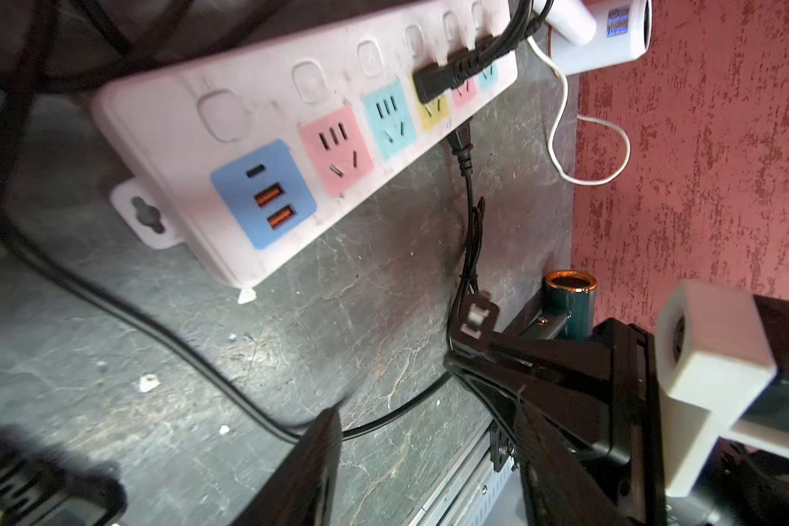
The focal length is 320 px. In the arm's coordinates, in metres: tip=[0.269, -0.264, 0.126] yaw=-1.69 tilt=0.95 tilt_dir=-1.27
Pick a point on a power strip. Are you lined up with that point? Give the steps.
Power strip: at (258, 136)
Going straight down, the gripper lands at: (256, 328)
Error right in the picture ≈ -0.006 m
Error up in the picture ≈ 0.087 m
Picture right, in the arm's axes = (cos(yaw), sin(yaw)) = (cos(-1.69), sin(-1.69)) = (-0.119, -0.993)
Picture up, in the arm's axes = (-sin(yaw), cos(yaw)) = (0.993, -0.119)
Move = error right * picture right + error up * picture up = -0.006 * (-0.119, -0.993) + 0.087 * (0.993, -0.119) = (0.087, -0.004) m
Goal = tip + move = (0.269, -0.264) + (0.087, -0.004) = (0.356, -0.268) m
Distance to move = sqrt(0.087^2 + (-0.004)^2) = 0.087 m
Lined up (within 0.02 m)? 0.087 >= 0.02, so no
